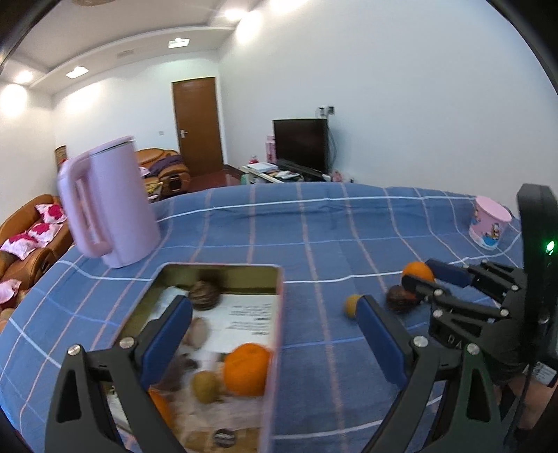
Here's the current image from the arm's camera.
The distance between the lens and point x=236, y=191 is 0.410 meters.
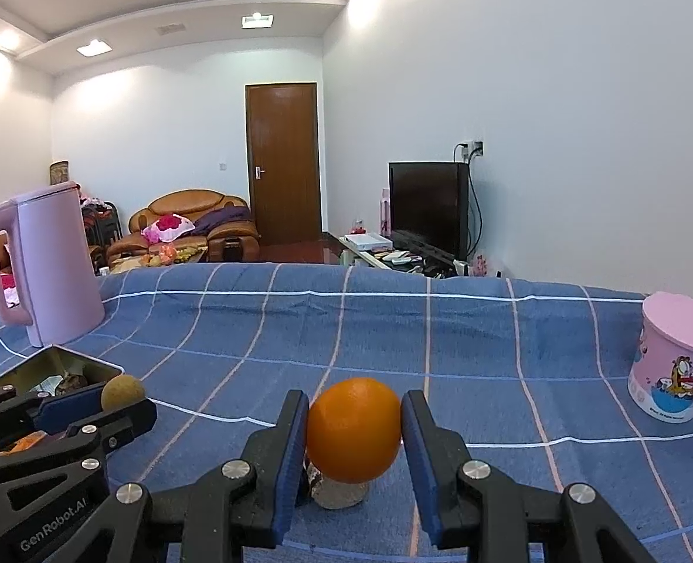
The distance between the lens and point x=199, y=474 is 0.196 meters.
